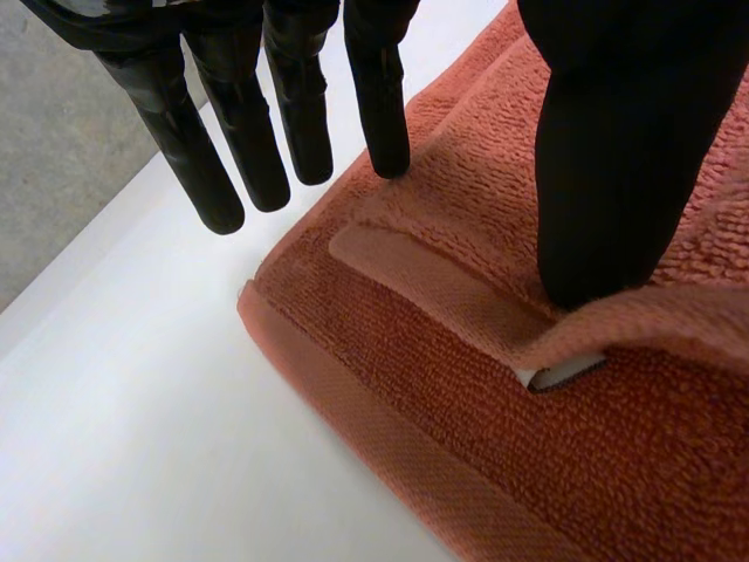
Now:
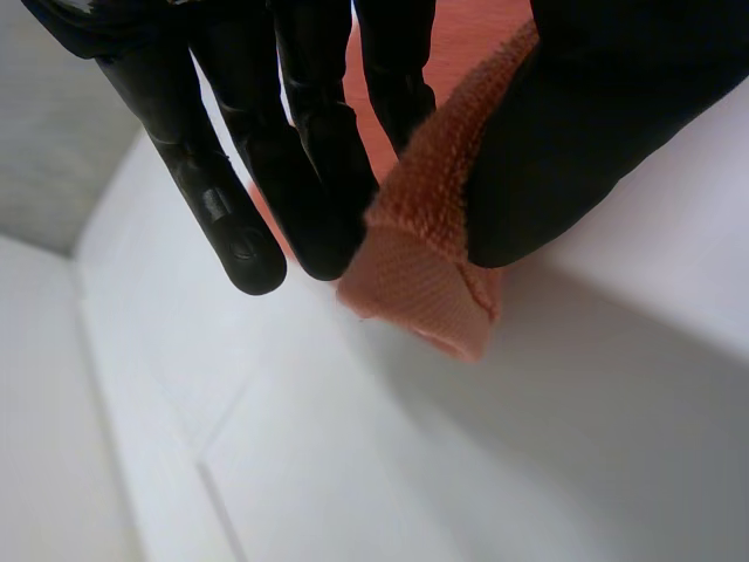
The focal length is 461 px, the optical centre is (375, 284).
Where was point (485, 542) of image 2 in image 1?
out of view
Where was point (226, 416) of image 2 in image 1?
out of view
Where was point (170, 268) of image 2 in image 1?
[33, 462]
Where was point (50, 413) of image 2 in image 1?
out of view
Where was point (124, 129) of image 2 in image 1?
[70, 202]
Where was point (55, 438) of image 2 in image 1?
out of view
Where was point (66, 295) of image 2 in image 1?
out of view
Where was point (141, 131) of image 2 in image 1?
[93, 208]
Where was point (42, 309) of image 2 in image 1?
out of view
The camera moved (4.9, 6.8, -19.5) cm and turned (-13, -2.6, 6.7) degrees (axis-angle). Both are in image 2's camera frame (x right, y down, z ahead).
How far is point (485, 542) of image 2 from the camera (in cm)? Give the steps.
Same point in image 1: out of view, so can't triangulate
Depth ~ 18.3 cm
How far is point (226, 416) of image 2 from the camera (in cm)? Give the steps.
Same point in image 1: out of view, so can't triangulate
Depth ~ 31.2 cm
